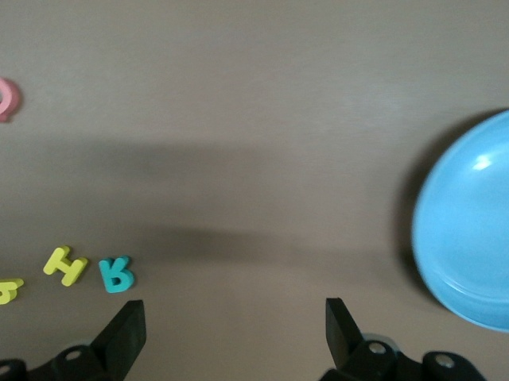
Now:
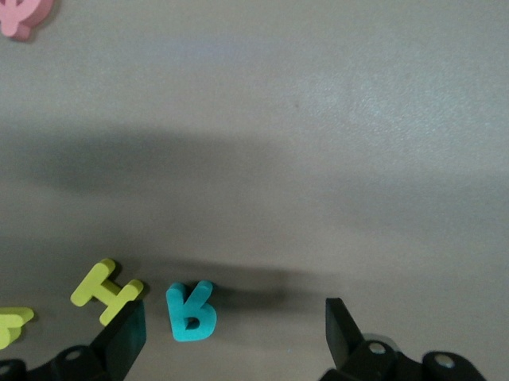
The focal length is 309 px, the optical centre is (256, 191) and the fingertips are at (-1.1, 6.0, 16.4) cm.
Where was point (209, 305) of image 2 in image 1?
[126, 270]
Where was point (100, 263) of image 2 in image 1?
[59, 247]
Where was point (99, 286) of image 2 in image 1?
[59, 262]
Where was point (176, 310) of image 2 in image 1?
[106, 274]
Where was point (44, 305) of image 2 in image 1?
[28, 275]
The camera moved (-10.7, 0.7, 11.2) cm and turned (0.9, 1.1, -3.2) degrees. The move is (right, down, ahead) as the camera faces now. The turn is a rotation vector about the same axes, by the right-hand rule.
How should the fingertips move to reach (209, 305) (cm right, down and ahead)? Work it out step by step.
In image 1: (126, 270)
Lens distortion: small
With the camera's turn undone = (126, 270) rotated by (-0.9, -1.1, 3.2) degrees = (114, 268)
Parallax in x = 114 − 209 = -95 px
Pixels from centre = 114 − 256 = -142 px
Depth = (focal length × move right − pixels from centre × move ahead) ÷ parallax = (309 × (-10.7) − (-142) × 11.2) ÷ (-95) = (-3306.3 − (-1590.4)) ÷ (-95) = -1715.9 ÷ (-95) = 18.1 cm
Right of the camera = (x − centre x) × depth ÷ focal length = (209 − 256) × 18.1 ÷ 309 = -2.8 cm
Down from the camera = (y − centre y) × depth ÷ focal length = (305 − 191) × 18.1 ÷ 309 = 6.7 cm
From the fingertips = (right, down, depth) − fingertips = (-2.8, 6.7, 18.1) − (-1.1, 6.0, 16.4) = (-1.7, 0.7, 1.7) cm
If I closed now, would that point be between the fingertips? no
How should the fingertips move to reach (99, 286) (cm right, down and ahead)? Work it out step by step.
In image 1: (59, 262)
Lens distortion: small
With the camera's turn undone = (59, 262) rotated by (-0.9, -1.1, 3.2) degrees = (46, 257)
Parallax in x = 46 − 99 = -53 px
Pixels from centre = 46 − 256 = -210 px
Depth = (focal length × move right − pixels from centre × move ahead) ÷ parallax = (309 × (-10.7) − (-210) × 11.2) ÷ (-53) = (-3306.3 − (-2352)) ÷ (-53) = -954.3 ÷ (-53) = 18.0 cm
Right of the camera ≈ -9.2 cm
Down from the camera ≈ 5.7 cm
From the fingertips = (right, down, depth) − fingertips = (-9.2, 5.7, 18.0) − (-1.1, 6.0, 16.4) = (-8.1, -0.3, 1.6) cm
If I closed now, would that point be between the fingertips? no
